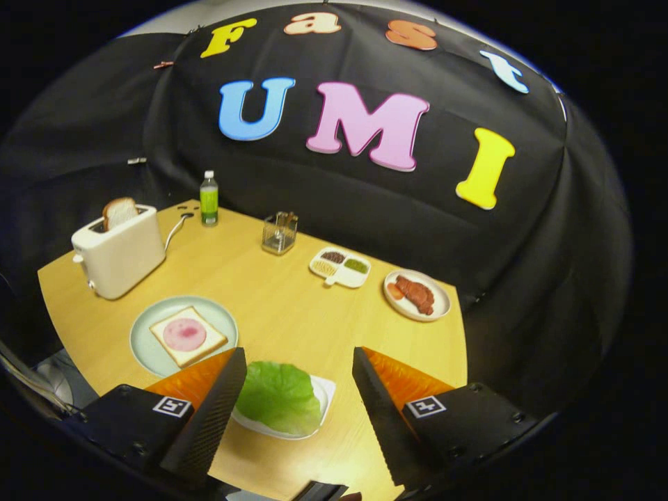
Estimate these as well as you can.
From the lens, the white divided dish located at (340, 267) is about 58.7 cm away.
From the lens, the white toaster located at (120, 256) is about 31.1 cm away.
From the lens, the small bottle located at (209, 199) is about 63.8 cm away.
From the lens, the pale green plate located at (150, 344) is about 25.8 cm away.
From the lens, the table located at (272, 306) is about 44.2 cm away.
